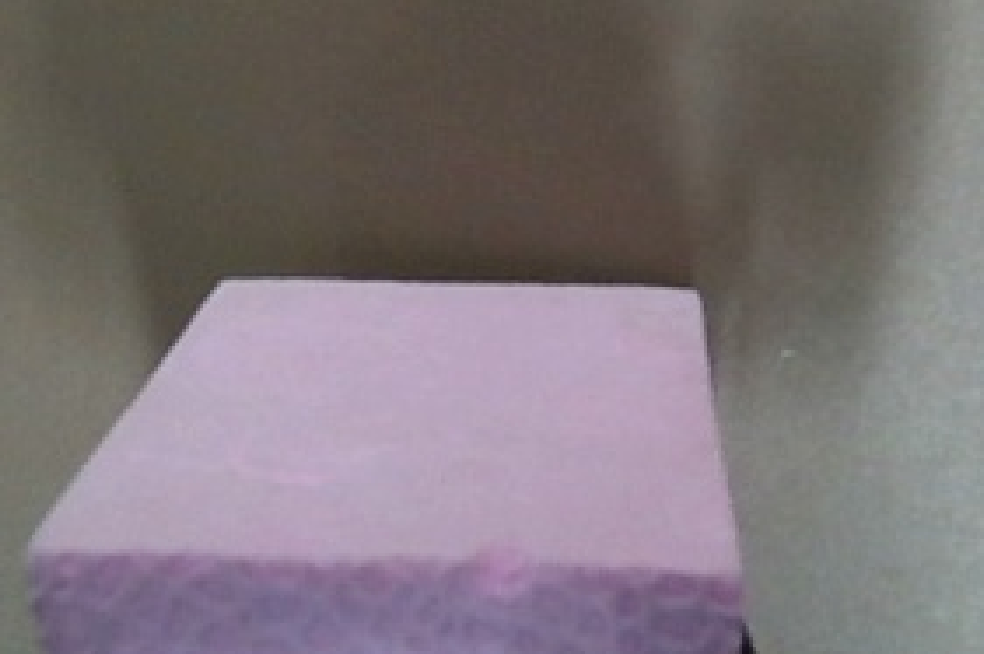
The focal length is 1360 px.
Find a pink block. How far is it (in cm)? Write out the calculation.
Position in the image: (390, 610)
Edge pixels: (43, 633), (737, 633)
Apparent span = 737 - 43 = 694 px
True span ~ 5.8 cm
Depth = focal length * true span / apparent span = 1360 * 5.8 / 694 = 11.4 cm
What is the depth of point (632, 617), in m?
0.11
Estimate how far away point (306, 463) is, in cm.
12.4
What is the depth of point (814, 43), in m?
0.16
